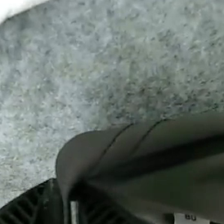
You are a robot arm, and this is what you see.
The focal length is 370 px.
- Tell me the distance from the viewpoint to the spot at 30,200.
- 114 mm
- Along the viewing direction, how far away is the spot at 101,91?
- 142 mm
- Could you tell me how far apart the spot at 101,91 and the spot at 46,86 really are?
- 21 mm
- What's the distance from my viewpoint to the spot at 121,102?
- 145 mm
